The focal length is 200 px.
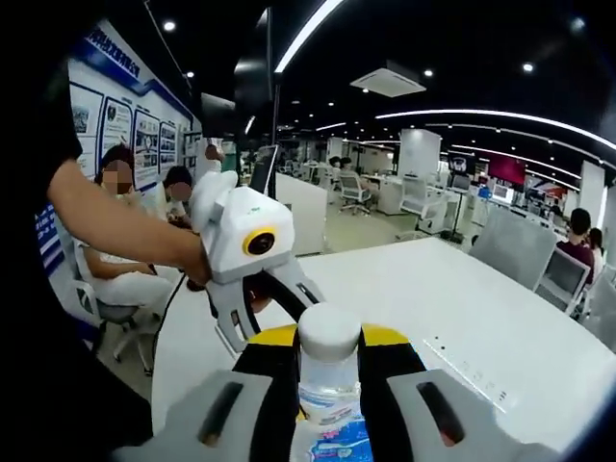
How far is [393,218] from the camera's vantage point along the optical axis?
13.036 feet

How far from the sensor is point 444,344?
0.36 meters

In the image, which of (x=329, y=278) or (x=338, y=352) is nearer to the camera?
(x=338, y=352)

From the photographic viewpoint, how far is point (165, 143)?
2580 mm

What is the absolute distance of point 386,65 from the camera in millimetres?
2078

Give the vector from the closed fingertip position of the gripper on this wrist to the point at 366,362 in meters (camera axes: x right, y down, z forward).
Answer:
(0.006, 0.000, -0.054)

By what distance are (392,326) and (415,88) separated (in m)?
3.68

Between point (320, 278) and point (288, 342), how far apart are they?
0.53 metres

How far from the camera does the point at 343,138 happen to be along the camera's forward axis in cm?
534.0

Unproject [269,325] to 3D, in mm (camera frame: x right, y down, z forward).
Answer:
(-128, 205, 413)

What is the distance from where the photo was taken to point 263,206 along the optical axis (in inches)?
5.28

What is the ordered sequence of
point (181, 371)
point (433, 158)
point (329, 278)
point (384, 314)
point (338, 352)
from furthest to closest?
1. point (433, 158)
2. point (329, 278)
3. point (384, 314)
4. point (181, 371)
5. point (338, 352)

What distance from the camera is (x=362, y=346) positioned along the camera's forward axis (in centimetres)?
9.0

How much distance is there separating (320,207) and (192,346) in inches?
79.34

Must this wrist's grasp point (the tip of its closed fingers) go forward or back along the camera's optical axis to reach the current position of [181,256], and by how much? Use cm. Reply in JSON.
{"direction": "forward", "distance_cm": 4.3}

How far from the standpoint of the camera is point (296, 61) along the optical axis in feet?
8.03

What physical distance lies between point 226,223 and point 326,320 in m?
0.09

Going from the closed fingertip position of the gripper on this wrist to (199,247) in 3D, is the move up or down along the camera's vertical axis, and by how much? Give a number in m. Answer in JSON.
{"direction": "up", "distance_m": 0.042}

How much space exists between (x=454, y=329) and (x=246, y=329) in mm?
500

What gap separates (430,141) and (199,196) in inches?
216.53

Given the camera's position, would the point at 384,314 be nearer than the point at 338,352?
No

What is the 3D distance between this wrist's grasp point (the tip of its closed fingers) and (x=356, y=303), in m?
0.41

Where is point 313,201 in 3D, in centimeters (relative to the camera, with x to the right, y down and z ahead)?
(-14.6, -35.7, 218.5)

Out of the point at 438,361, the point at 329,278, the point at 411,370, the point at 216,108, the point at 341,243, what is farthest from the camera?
the point at 341,243

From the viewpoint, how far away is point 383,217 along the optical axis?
157.89 inches

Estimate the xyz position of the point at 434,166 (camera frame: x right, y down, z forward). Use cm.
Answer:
(271.6, -170.5, 442.1)

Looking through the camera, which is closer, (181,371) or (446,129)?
(181,371)
